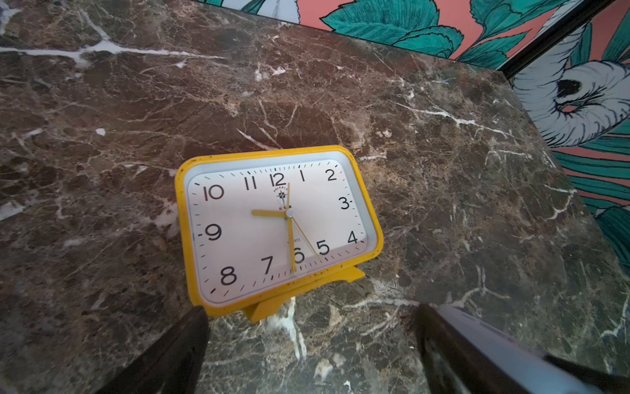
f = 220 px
Looking at this picture, how long is the yellow clock at 279,220, in cm? Digits only. -> 14.4
I want to know how far the yellow clock at 279,220 is from the camera. Report lengths in cm. Digits only. -> 17.0
open gripper how much for the yellow clock at 279,220, in cm? Digits only. -> 10.1
